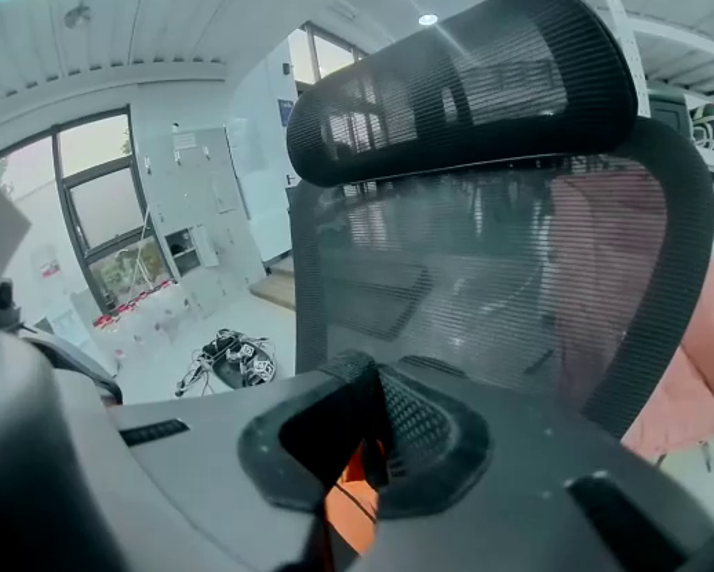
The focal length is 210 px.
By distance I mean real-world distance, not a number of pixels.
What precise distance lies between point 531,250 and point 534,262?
1.2cm

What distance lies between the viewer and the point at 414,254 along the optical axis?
0.25 metres

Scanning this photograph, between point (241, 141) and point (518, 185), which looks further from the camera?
point (241, 141)

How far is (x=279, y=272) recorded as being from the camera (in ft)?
7.98

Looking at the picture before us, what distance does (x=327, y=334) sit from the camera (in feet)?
1.19

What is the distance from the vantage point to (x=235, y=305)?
2.14 meters

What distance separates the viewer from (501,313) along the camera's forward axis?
0.637ft

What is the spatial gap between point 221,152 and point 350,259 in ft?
8.00

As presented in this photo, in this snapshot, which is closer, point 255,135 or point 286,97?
point 255,135

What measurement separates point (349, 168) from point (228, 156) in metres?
2.43

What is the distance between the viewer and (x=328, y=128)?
217 millimetres

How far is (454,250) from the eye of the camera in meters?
0.21

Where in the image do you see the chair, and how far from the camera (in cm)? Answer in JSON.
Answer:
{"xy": [503, 258], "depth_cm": 18.1}

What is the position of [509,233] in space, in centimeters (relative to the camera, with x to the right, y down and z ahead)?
(14.9, -4.8, 17.0)

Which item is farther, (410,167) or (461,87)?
(410,167)

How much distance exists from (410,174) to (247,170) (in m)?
2.67

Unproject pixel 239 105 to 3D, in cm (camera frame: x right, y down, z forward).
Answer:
(-165.0, -236.7, 201.1)

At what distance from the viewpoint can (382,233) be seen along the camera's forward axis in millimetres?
269
